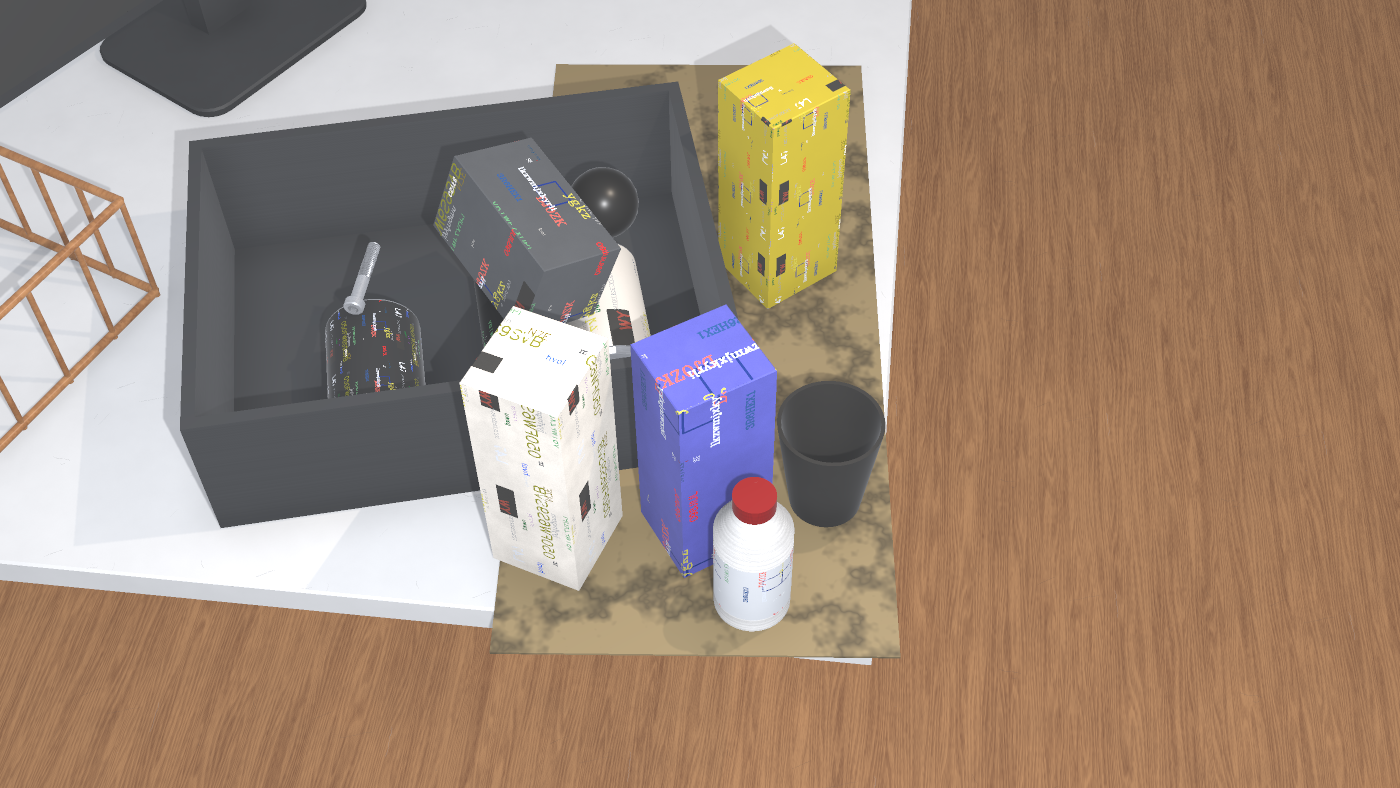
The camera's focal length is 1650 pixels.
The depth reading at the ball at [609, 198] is 1.28 m.
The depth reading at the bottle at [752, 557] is 1.10 m.
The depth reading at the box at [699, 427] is 1.07 m.
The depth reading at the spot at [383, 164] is 1.37 m.
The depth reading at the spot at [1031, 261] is 2.50 m.
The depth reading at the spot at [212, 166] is 1.34 m.
